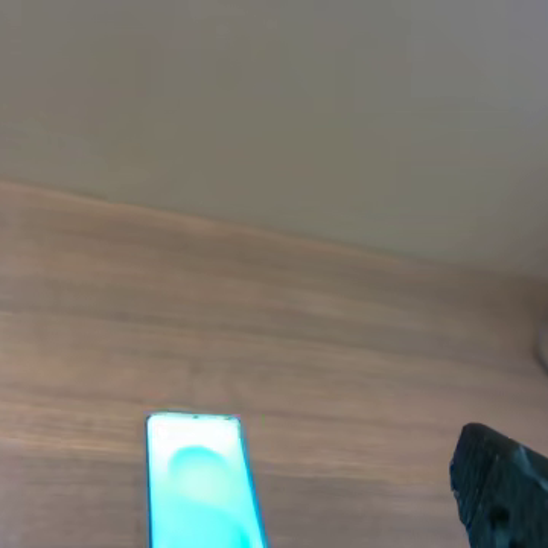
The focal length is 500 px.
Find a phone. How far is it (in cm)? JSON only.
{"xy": [204, 510], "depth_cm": 29.9}
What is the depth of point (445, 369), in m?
0.506
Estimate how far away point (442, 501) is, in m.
0.361
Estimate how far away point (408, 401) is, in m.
0.449
